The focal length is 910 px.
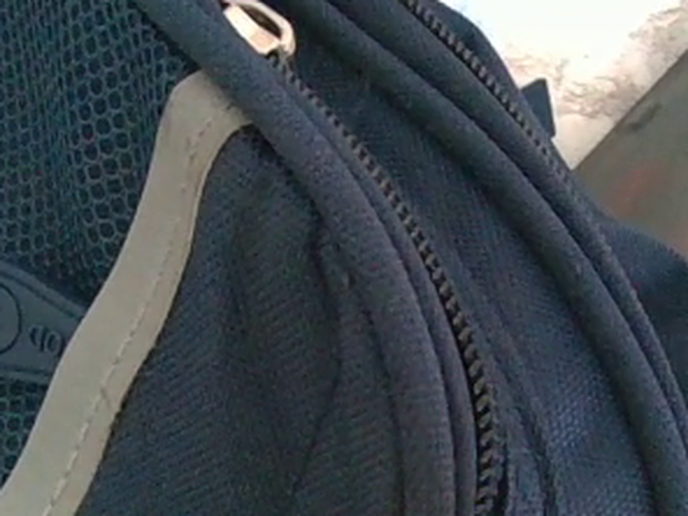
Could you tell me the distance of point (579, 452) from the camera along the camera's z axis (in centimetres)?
10.5

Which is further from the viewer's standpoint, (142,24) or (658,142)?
(658,142)

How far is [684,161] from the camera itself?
0.39 metres

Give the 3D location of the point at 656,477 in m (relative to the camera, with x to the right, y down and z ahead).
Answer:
(0.038, 0.026, 0.105)

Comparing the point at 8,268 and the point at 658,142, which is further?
the point at 658,142

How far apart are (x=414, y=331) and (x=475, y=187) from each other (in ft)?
0.10

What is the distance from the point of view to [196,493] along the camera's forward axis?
10.9 cm

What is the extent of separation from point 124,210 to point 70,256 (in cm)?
1.1

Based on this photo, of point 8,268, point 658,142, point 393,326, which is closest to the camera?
point 393,326

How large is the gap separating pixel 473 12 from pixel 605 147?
0.08 metres

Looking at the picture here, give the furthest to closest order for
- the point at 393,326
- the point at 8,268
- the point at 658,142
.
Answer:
the point at 658,142
the point at 8,268
the point at 393,326

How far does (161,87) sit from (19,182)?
0.084 ft

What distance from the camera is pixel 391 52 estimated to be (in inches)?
4.48

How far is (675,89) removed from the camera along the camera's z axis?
1.293ft

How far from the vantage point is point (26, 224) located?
12.0 cm

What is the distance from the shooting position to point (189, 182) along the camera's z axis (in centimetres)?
10.6

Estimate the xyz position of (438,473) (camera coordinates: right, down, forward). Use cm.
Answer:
(0.9, 2.0, 8.3)

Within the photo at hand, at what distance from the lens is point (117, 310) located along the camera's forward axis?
0.11 metres

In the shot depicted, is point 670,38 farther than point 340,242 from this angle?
Yes

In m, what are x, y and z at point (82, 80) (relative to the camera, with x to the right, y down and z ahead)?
(-0.031, -0.021, 0.113)

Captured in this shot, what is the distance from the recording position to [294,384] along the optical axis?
0.10 meters
